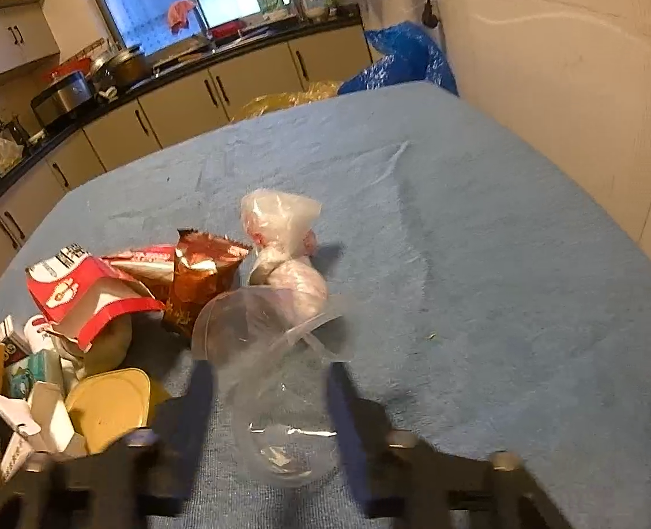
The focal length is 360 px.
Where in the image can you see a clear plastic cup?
[274, 371]

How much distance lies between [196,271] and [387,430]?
0.441 ft

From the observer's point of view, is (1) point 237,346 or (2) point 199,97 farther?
(2) point 199,97

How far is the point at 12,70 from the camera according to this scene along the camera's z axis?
1.085 metres

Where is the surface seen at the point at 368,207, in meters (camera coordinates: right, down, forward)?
(0.035, -0.045, 0.278)

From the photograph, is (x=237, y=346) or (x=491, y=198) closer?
(x=237, y=346)

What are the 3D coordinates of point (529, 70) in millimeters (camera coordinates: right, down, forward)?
(310, -278, 396)

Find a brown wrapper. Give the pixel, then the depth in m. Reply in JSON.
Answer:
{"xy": [199, 278], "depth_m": 0.178}

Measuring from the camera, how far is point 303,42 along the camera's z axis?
1301 mm

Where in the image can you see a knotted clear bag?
(280, 238)

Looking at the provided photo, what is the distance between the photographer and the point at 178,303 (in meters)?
0.180

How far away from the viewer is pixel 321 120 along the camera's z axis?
17.95 inches

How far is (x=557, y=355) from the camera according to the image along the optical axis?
15.0cm

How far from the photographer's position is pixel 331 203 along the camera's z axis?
0.293m

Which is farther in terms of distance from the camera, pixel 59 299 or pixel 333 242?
pixel 333 242

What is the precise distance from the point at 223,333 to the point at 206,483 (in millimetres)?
75

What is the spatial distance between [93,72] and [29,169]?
0.867m

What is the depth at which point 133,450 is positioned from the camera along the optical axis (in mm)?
65

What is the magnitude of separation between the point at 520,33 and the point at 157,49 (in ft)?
7.077

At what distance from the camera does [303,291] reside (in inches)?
6.99
